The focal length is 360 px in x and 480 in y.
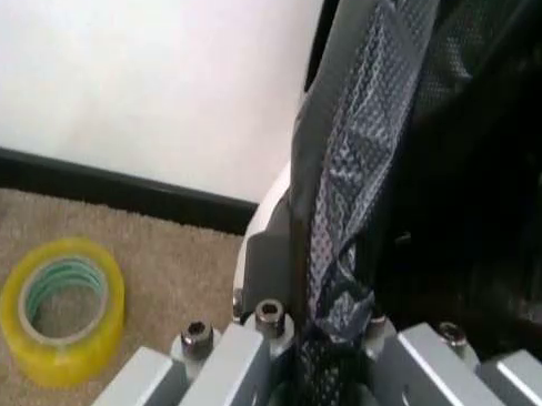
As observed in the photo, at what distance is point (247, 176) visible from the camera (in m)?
0.490

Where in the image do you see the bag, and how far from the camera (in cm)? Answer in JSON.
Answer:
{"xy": [341, 233], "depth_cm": 8.3}

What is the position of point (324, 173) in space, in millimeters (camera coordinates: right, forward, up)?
(13, 84, 5)

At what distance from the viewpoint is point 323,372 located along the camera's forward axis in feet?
0.281

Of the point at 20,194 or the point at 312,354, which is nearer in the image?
the point at 312,354

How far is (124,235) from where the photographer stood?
49.0 centimetres

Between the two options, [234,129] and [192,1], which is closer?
[192,1]

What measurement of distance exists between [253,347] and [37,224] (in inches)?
19.26

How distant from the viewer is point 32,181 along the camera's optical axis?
18.52 inches

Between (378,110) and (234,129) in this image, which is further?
(234,129)

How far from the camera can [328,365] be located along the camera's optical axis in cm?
8.5

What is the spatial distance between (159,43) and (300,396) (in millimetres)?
353

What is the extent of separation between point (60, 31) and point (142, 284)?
0.236 meters

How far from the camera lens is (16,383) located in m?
0.366

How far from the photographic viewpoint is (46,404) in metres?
0.363

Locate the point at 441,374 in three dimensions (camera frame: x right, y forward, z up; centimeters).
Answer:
(3.3, 6.9, -2.5)

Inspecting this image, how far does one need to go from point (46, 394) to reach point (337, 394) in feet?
1.301

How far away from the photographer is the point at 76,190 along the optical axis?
0.482 meters
